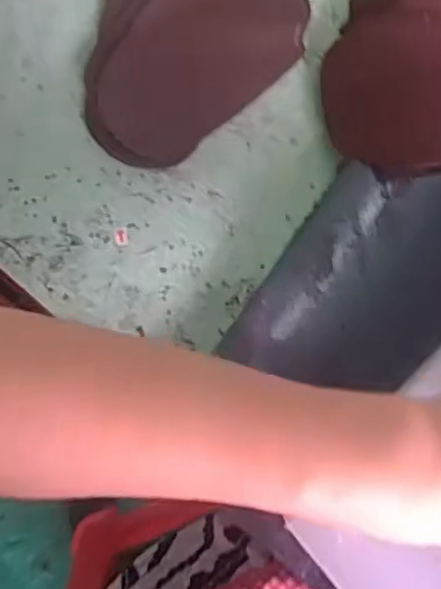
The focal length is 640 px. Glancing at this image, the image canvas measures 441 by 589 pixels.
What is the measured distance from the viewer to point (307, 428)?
0.883 ft

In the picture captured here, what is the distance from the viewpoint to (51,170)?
1.350 feet

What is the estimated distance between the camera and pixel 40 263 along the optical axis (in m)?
0.408

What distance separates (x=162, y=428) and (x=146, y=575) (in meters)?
0.291

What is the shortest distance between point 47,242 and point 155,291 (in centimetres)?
7.5

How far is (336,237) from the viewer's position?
0.380 m

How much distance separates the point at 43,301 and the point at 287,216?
0.521ft

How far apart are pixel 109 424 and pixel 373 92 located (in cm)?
25.2

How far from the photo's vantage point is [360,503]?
0.864 feet

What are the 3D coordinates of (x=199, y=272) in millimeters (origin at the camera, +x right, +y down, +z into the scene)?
(-13, -16, 406)

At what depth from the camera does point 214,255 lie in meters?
0.407

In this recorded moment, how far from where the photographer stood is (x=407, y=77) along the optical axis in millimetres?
378

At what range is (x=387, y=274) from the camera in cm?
38.0

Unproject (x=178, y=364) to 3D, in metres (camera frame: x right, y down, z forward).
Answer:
(-0.017, 0.025, 0.270)

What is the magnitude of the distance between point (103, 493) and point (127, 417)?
2.7 cm

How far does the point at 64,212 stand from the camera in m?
0.410

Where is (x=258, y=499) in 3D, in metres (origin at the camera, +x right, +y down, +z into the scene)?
(0.014, 0.072, 0.261)
